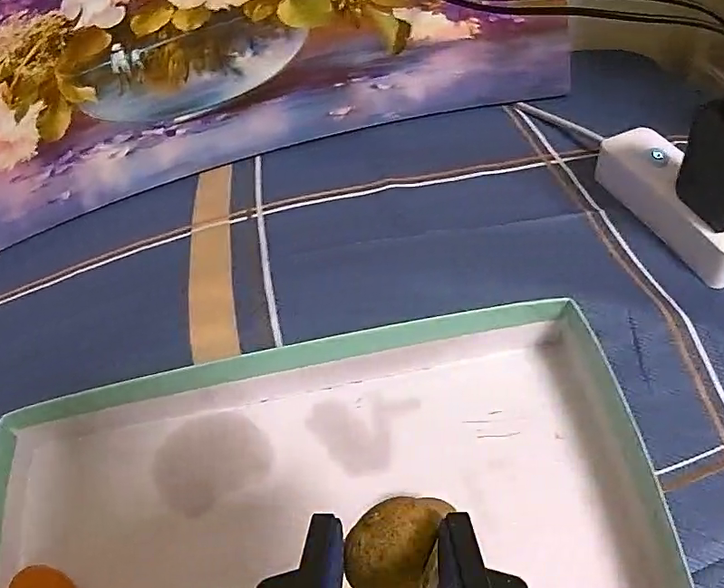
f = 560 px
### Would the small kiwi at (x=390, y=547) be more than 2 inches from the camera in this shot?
yes

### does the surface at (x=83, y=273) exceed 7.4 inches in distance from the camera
yes

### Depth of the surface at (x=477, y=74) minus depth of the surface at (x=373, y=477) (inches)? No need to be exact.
7

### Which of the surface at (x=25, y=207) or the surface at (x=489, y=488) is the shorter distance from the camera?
surface at (x=489, y=488)

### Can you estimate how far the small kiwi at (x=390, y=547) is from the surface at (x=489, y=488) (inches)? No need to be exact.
4

